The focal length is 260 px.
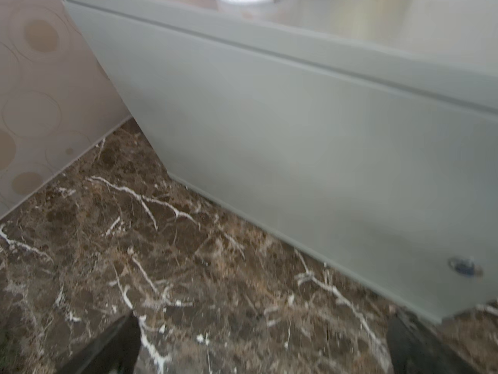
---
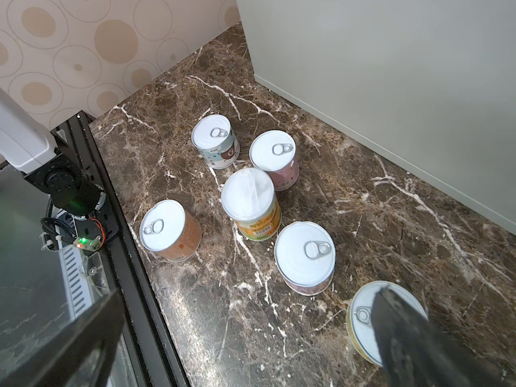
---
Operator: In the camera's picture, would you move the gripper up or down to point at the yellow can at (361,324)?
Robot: down
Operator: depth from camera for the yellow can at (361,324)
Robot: 27.1 cm
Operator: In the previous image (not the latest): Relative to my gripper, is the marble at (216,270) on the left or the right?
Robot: left
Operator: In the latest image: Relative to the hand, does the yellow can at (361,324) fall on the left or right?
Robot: right
